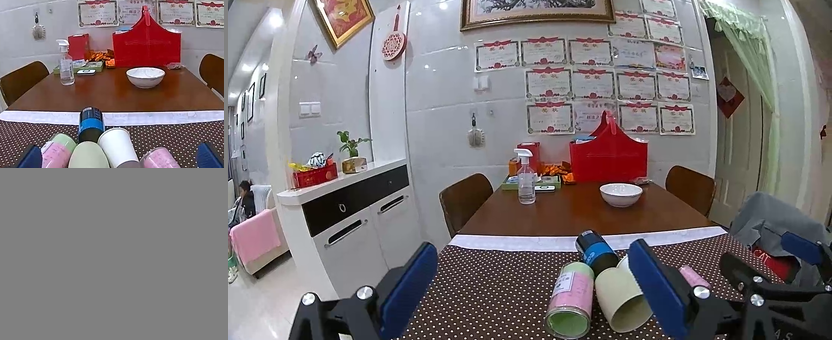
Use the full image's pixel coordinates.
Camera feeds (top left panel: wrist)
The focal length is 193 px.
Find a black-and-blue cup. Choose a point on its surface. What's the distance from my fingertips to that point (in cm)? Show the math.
Where the fingertips would meet: at (120, 143), depth ≈ 12.9 cm
Black-and-blue cup: at (91, 123), depth ≈ 43.4 cm
Ahead = object depth - fingertip depth = 43.4 - 12.9 = 30.5 cm
Right of the fingertips ≈ -6.6 cm
Down from the fingertips ≈ 3.9 cm
Distance = sqrt(ahead^2 + right^2 + down^2) = sqrt(30.5^2 + (-6.6)^2 + 3.9^2) = 31.4 cm
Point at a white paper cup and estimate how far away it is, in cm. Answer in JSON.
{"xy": [119, 152], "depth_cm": 34.6}
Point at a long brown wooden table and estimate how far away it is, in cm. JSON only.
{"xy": [118, 93], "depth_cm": 75.6}
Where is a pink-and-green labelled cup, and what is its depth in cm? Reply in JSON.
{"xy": [53, 163], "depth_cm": 31.3}
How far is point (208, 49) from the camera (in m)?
1.285
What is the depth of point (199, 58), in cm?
131.2
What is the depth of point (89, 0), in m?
1.200
